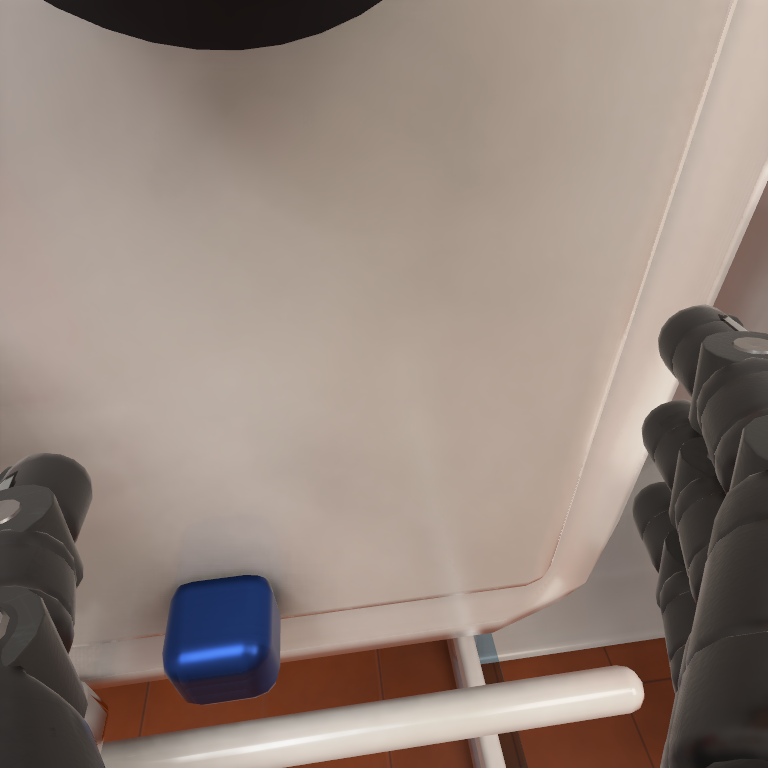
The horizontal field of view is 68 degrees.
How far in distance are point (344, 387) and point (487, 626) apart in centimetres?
31.0

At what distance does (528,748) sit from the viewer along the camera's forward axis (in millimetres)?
1162

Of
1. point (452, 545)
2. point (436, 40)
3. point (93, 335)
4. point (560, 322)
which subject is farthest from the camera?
point (452, 545)

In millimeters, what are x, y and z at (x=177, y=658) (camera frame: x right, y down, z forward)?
(-109, 145, 299)

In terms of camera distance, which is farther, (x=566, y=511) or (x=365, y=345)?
(x=566, y=511)

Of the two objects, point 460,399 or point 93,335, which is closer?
point 93,335

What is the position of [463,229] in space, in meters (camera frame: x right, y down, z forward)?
(0.028, -0.055, 0.202)

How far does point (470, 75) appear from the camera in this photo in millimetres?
168

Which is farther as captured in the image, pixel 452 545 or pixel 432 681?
pixel 432 681

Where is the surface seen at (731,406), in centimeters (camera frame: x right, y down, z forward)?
(5.3, 0.3, 8.6)

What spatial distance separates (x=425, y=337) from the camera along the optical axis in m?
0.232

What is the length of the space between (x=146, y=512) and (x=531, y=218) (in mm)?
227

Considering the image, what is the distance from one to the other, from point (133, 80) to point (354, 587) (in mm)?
298

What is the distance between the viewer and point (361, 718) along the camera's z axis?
49.0cm

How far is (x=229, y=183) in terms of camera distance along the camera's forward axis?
180mm

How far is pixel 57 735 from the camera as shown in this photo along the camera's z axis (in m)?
0.069

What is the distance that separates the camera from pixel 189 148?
0.563 feet

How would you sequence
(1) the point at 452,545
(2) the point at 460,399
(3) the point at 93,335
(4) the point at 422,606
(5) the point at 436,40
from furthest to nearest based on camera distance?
(4) the point at 422,606 → (1) the point at 452,545 → (2) the point at 460,399 → (3) the point at 93,335 → (5) the point at 436,40

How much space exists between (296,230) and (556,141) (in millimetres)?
91

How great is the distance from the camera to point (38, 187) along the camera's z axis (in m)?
0.174

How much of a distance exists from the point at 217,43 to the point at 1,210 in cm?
11.1

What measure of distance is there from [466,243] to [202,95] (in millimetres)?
98

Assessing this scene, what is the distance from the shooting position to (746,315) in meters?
0.764
